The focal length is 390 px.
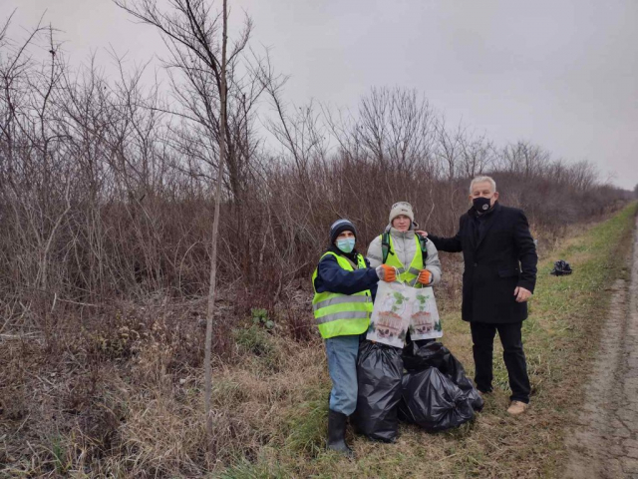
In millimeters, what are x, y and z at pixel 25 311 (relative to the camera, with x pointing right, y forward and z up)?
(-2968, 3963, -731)

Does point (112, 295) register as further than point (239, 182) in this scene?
No

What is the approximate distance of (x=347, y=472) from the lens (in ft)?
8.26

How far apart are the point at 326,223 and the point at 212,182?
7.89ft

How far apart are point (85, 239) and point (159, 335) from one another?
179 cm

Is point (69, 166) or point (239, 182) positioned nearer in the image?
point (69, 166)

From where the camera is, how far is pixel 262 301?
5238mm

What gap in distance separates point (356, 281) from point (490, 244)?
1.31 meters

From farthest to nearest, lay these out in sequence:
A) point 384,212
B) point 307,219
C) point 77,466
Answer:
1. point 384,212
2. point 307,219
3. point 77,466

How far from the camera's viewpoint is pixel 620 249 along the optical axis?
1306cm

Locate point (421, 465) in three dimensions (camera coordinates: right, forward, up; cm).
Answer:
(67, 259, -149)

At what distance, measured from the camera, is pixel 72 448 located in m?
2.65

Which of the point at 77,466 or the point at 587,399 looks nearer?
the point at 77,466

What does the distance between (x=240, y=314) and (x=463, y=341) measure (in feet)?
9.51

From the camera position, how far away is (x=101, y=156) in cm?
495

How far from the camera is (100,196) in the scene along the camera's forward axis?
490 cm

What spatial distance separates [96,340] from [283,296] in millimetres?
2684

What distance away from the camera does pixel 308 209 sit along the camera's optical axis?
24.3 ft

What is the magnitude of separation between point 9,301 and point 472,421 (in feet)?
15.1

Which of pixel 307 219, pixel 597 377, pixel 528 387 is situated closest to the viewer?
pixel 528 387

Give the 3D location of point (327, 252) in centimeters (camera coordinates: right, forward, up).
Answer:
(6, 292, -10)

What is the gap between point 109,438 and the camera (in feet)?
9.23

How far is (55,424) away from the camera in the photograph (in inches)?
116
